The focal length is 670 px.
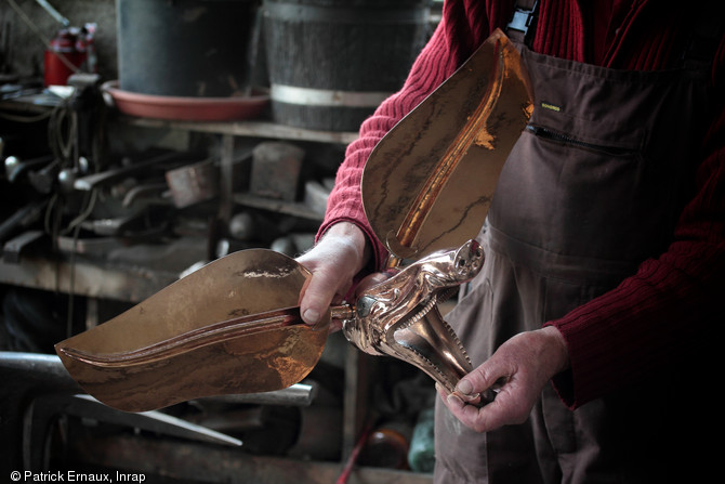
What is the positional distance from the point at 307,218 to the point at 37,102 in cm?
112

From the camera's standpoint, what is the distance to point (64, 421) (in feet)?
8.31

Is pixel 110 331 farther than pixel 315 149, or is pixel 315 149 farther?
pixel 315 149

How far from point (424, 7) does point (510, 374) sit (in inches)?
64.6

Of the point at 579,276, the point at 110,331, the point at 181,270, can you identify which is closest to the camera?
the point at 110,331

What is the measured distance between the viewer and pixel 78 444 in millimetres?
2596

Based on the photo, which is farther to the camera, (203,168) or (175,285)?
(203,168)

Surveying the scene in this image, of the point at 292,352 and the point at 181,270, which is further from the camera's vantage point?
the point at 181,270

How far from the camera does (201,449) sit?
250cm

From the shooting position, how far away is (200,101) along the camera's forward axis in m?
2.29

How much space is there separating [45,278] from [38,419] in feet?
4.74

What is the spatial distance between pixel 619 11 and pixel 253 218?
5.64ft

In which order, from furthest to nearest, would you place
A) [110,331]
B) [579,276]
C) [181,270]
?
[181,270] > [579,276] > [110,331]

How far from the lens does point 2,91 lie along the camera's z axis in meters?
2.59

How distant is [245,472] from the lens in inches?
97.7

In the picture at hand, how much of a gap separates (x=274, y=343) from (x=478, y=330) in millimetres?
426

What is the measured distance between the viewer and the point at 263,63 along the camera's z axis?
286cm

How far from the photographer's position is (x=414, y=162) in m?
0.75

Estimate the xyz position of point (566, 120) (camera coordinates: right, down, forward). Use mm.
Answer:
(284, -169, 930)

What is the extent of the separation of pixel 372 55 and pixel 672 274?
1492 millimetres

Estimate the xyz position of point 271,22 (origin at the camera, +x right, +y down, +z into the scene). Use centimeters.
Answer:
(-30, -72, 220)

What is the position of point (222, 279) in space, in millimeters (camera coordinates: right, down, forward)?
(-153, 41, 729)

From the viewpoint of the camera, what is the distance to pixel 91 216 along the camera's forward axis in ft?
10.0
